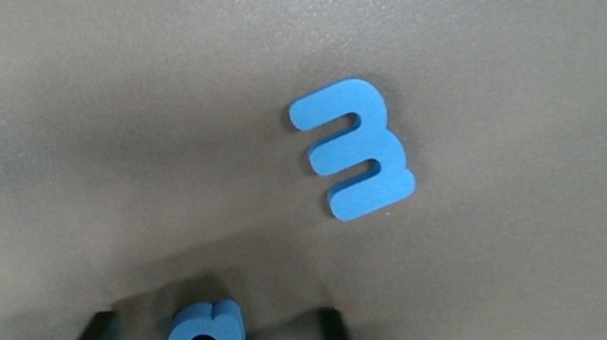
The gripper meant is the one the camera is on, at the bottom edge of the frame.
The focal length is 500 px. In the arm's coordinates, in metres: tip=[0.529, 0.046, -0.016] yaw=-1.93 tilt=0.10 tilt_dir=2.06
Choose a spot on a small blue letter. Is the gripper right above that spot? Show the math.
Small blue letter: pixel (382, 186)
Spot straight below the gripper: (217, 331)
Gap right in the image ≈ 0.048 m
Gap up in the image ≈ 0.054 m
Image right, in the arm's axes = (cos(yaw), sin(yaw)) = (cos(-1.93), sin(-1.93)) = (-0.352, -0.936)
Image up, in the arm's axes = (-sin(yaw), cos(yaw)) = (0.936, -0.352)
Move = gap right * image right + gap up * image up = 0.048 * (-0.352, -0.936) + 0.054 * (0.936, -0.352) = (0.034, -0.064) m
New position = tip + move = (0.529, 0.046) + (0.034, -0.064) = (0.563, -0.018) m
Distance to move = sqrt(0.034^2 + (-0.064)^2) = 0.072 m
Lined up (within 0.02 m)? 0.072 >= 0.02, so no
